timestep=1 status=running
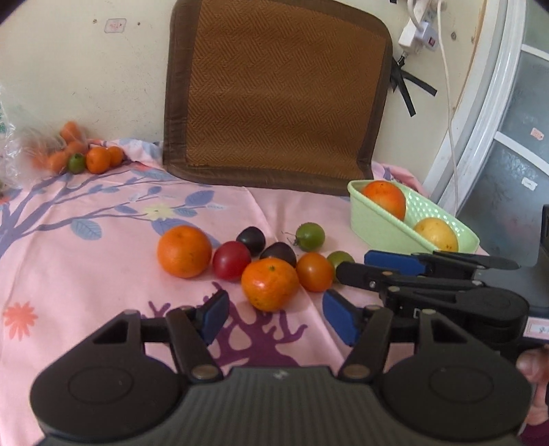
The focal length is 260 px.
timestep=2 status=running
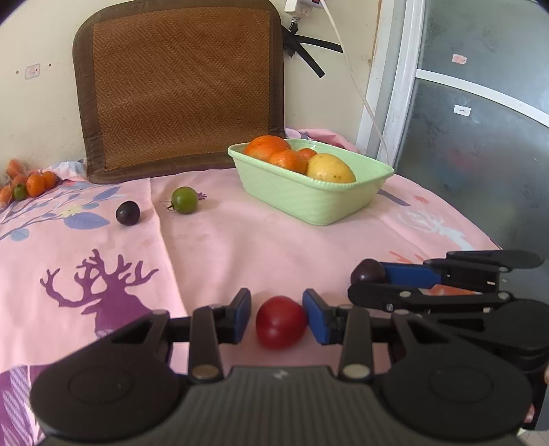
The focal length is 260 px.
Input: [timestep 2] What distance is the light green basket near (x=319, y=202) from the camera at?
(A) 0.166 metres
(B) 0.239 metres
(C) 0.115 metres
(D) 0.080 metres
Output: (B) 0.239 metres
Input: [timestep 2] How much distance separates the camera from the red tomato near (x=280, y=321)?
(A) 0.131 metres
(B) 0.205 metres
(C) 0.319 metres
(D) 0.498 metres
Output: (A) 0.131 metres
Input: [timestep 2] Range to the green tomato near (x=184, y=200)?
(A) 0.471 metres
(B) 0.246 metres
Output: (B) 0.246 metres
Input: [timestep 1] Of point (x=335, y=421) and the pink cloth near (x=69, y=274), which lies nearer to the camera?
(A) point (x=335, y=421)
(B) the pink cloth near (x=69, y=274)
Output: (A) point (x=335, y=421)
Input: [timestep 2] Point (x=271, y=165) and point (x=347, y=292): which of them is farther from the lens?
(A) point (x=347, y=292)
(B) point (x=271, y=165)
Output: (B) point (x=271, y=165)
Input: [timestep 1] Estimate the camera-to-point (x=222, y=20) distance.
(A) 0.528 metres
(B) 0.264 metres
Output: (B) 0.264 metres
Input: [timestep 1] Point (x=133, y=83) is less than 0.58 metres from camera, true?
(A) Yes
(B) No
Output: (A) Yes
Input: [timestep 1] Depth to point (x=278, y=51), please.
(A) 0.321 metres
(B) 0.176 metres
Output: (A) 0.321 metres
